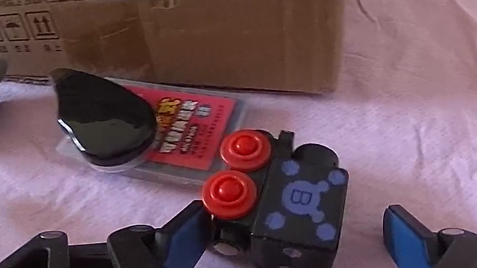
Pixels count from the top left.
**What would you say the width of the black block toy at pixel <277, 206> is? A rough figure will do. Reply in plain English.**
Around 4 cm, I'd say.

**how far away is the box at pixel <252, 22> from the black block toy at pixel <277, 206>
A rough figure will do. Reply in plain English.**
About 9 cm, straight-line.

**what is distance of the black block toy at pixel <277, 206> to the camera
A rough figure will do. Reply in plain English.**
The depth is 12 cm.

